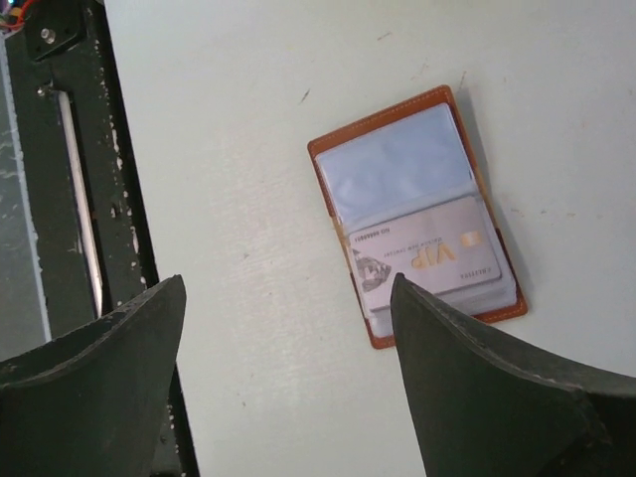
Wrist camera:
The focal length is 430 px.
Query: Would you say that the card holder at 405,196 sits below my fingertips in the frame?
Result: No.
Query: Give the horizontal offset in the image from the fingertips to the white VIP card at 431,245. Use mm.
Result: Maybe 93 millimeters right.
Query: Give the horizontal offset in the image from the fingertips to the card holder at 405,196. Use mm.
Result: Maybe 80 millimeters right.
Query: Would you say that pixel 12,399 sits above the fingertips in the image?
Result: No.
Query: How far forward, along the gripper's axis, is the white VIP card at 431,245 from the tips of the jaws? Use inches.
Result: The white VIP card at 431,245 is 3.5 inches ahead.
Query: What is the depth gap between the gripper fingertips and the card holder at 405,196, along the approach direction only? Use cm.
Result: Approx. 12.3 centimeters.
